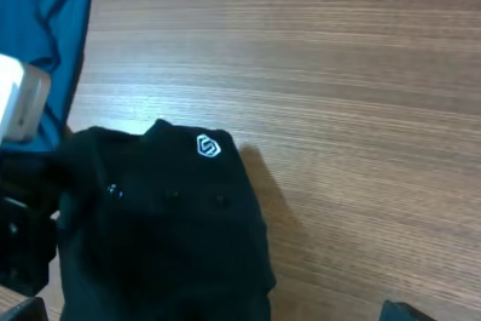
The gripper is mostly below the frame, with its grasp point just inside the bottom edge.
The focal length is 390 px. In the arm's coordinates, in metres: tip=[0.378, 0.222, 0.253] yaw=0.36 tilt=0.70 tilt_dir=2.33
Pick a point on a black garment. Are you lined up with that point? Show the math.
Black garment: pixel (166, 247)
Going straight down, the gripper lands at: (317, 275)
Offset right in the picture ≈ -0.098 m
Offset up in the picture ≈ 0.021 m
Picture right, in the arm's axes = (cos(yaw), sin(yaw)) = (cos(0.36), sin(0.36)) = (0.936, 0.352)
Picture up, in the arm's axes = (-sin(yaw), cos(yaw)) = (-0.352, 0.936)
Move = offset right × picture right + offset up × picture up = -0.098 × (0.936, 0.352) + 0.021 × (-0.352, 0.936) = (-0.099, -0.015) m
Target = tip + move = (0.378, 0.222) + (-0.099, -0.015) = (0.279, 0.207) m
Length of the move = √((-0.099)² + (-0.015)²) = 0.100 m
Lined up (within 0.02 m)? 0.100 ≥ 0.02, so no
